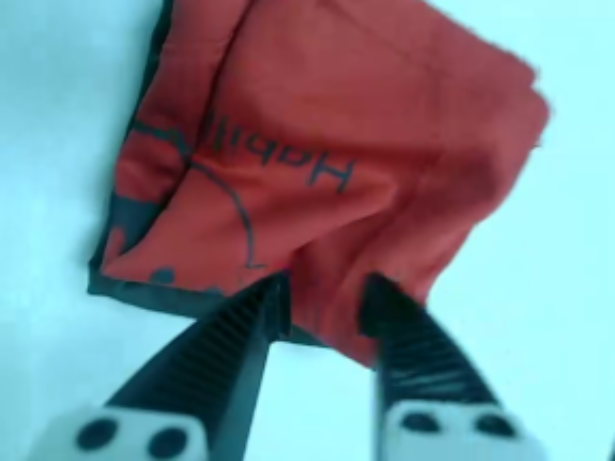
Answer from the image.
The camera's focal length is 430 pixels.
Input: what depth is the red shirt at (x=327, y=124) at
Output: 20.6 cm
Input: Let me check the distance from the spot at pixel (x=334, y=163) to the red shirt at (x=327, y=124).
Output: 1.9 cm
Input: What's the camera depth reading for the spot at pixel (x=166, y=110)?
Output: 19.4 cm
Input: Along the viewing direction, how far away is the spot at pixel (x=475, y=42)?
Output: 22.3 cm
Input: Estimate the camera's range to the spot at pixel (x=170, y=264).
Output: 19.8 cm
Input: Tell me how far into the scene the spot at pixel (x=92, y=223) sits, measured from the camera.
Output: 20.8 cm
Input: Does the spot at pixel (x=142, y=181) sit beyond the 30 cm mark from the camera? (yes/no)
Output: no
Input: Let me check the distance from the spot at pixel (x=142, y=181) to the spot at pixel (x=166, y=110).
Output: 3.4 cm
